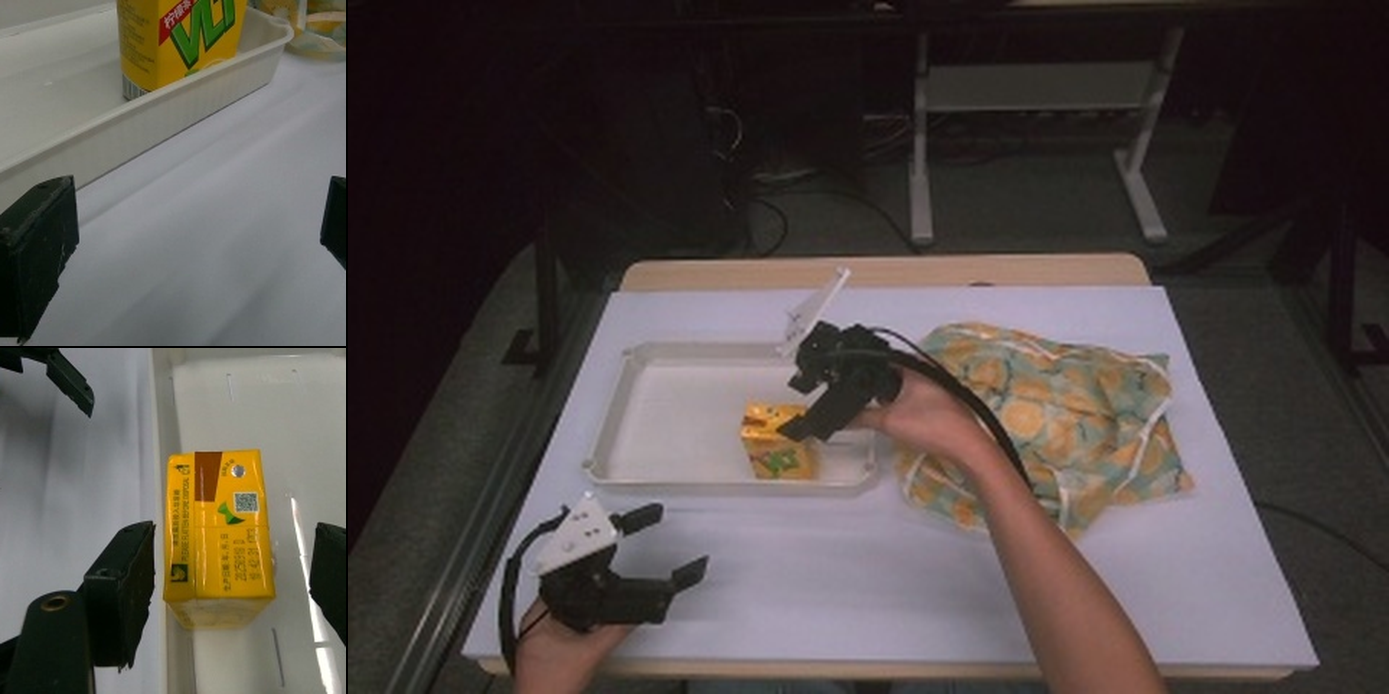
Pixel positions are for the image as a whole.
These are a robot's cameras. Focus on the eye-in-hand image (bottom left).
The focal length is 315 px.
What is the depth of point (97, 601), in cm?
6.9
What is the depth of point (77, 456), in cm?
27.0
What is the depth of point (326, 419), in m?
0.283
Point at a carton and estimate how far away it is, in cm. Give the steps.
Pixel: (218, 536)
Edges: (163, 542), (268, 536)
Apparent span = sqrt((268 - 163)^2 + (542 - 536)^2) = 105 px
Real span: about 4.0 cm
Depth = focal length * real span / apparent span = 315 * 4.0 / 105 = 12.0 cm
